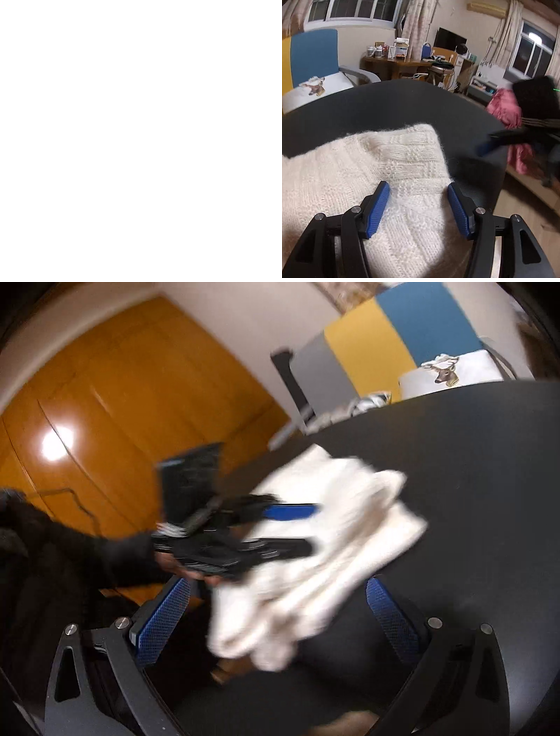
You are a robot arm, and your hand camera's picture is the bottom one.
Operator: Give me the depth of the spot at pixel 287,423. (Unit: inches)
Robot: 72.5 in.
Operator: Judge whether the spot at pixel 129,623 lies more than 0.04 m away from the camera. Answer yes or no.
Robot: Yes.
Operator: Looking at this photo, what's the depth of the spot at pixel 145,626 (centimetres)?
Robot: 6.8 cm.
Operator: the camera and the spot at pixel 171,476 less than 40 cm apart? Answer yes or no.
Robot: Yes.
